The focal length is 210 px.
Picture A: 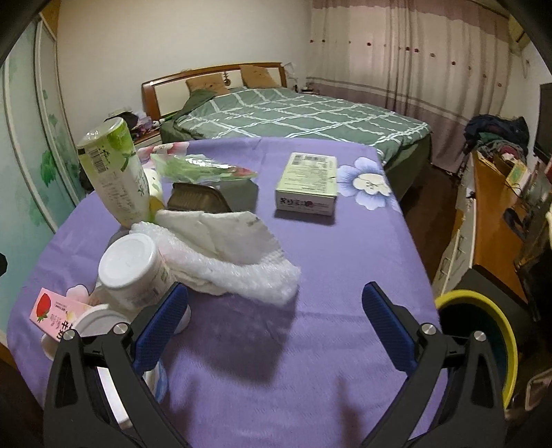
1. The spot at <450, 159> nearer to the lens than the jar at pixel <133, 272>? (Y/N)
N
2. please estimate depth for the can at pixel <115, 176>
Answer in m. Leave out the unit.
0.152
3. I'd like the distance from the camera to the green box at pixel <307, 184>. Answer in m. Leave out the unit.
0.259
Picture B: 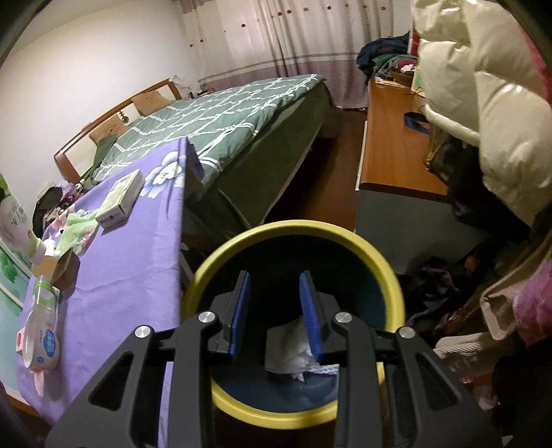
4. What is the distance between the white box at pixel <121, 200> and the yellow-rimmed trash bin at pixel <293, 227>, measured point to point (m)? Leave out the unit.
0.279
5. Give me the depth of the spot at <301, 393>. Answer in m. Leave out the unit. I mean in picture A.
0.115
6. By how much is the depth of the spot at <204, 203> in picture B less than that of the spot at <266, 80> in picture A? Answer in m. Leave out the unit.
1.532
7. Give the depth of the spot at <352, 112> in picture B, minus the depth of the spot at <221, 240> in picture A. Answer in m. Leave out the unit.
2.115
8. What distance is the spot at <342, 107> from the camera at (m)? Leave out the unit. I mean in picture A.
1.673
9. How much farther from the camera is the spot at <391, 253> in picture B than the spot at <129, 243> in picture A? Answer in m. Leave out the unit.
0.484
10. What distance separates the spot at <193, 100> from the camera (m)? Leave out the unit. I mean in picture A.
1.690
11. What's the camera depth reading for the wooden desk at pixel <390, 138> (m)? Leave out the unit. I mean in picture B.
0.599
